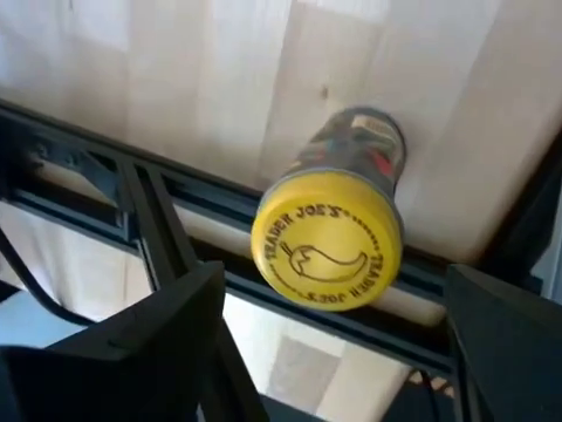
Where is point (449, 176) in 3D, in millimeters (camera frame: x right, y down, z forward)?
(95, -19, 210)

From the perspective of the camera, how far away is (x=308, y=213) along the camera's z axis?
115 mm

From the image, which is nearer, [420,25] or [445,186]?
[420,25]

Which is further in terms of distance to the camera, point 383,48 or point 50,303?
point 50,303

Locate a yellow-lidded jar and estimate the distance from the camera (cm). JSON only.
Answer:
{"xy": [330, 244], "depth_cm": 11.8}

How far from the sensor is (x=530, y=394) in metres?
0.07

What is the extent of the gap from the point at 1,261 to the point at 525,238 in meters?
0.43

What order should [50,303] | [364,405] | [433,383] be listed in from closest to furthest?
[433,383] < [364,405] < [50,303]

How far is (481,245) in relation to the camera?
223mm

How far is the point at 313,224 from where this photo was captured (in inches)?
4.56

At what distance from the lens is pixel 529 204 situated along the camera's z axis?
201 millimetres

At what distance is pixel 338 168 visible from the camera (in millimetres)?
119

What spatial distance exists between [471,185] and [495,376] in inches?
5.92

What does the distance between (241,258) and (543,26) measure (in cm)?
20.8

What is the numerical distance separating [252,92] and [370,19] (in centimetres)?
7.4

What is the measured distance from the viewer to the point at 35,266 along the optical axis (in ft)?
1.14

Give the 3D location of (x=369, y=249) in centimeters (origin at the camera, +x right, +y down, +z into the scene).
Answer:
(2.7, 1.2, 11.6)

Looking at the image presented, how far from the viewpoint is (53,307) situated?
35.3cm
